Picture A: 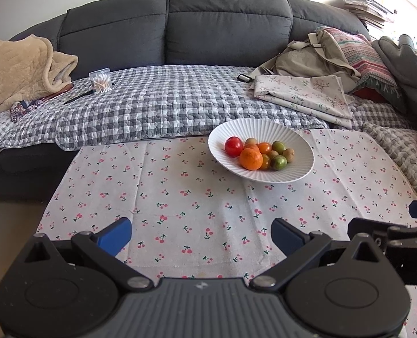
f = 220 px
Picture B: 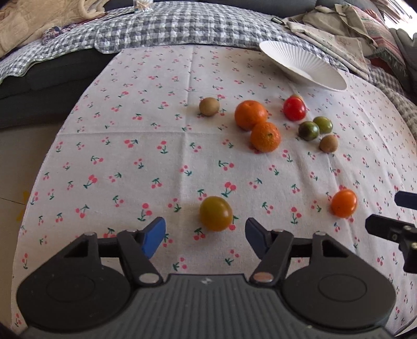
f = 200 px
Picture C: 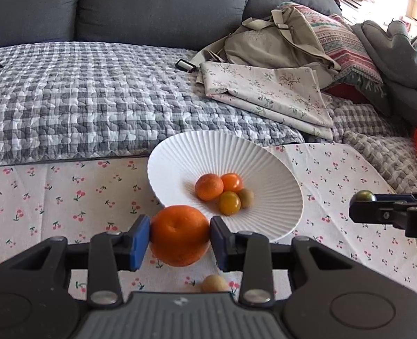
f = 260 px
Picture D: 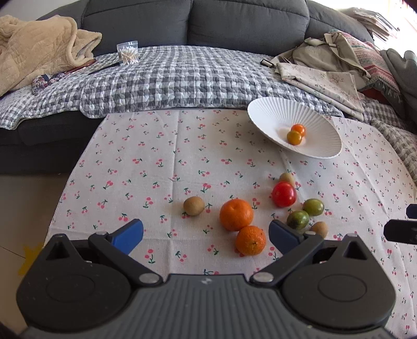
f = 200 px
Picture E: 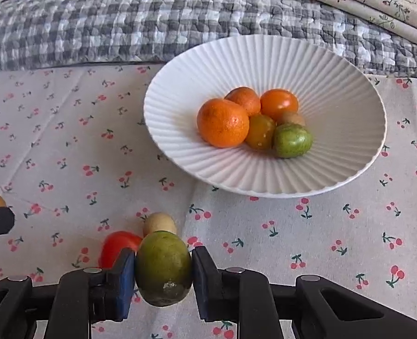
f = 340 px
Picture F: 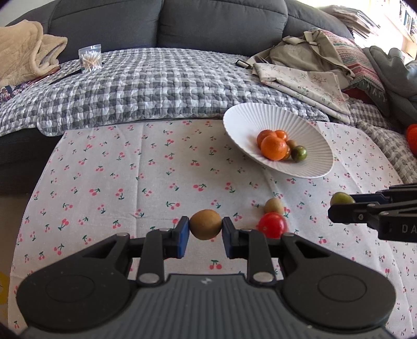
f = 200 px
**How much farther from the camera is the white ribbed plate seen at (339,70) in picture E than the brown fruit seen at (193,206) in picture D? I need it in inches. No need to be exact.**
3

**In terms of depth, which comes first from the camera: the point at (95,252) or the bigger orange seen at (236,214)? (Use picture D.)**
point at (95,252)

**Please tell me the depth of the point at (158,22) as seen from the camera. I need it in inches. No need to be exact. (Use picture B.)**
15

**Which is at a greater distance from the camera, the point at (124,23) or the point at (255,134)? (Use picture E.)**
point at (124,23)

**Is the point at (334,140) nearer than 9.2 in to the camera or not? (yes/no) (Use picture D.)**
No.

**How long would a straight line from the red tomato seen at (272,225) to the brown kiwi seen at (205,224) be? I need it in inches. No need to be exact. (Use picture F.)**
4

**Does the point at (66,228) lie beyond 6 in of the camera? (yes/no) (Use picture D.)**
Yes.

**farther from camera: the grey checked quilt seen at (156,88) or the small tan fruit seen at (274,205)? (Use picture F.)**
grey checked quilt

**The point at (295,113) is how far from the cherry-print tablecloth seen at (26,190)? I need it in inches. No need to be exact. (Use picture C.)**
20

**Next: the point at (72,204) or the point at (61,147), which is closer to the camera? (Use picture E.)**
point at (72,204)

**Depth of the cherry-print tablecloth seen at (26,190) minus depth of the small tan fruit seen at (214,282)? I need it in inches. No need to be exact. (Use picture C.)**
2

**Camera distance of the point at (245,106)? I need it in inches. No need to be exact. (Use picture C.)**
19

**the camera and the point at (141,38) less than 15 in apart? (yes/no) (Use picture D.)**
No.

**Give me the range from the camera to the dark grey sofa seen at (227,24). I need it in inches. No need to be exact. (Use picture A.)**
31

